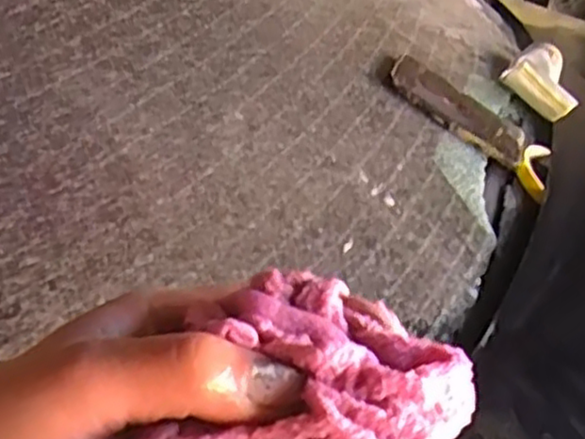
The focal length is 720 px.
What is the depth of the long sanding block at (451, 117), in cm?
75.7
